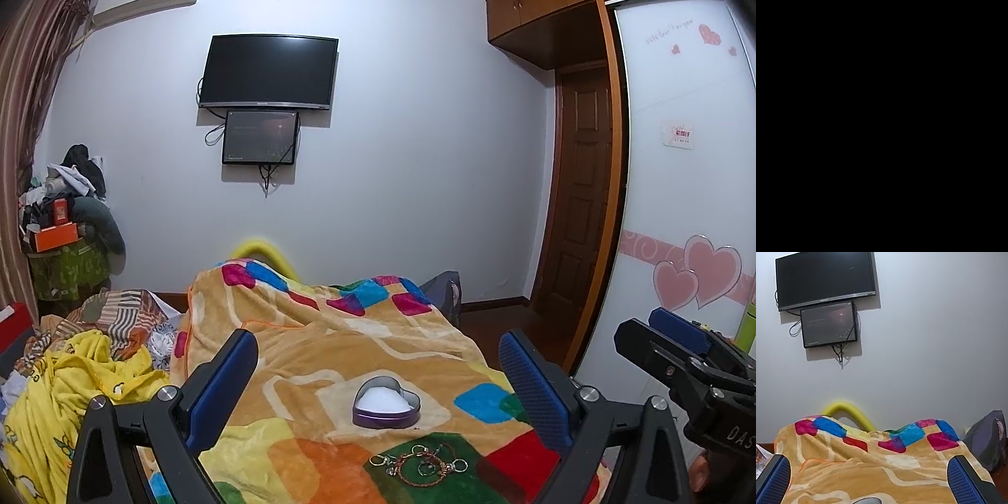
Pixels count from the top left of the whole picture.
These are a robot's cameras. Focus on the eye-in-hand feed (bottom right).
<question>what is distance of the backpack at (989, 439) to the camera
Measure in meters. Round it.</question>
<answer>Around 1.43 m.</answer>
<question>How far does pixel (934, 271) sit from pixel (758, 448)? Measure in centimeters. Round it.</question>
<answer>Around 167 cm.</answer>
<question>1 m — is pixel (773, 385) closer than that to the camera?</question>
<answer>No.</answer>
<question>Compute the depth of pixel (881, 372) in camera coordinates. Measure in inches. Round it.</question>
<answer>Around 67 in.</answer>
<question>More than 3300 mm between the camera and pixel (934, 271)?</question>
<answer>No.</answer>
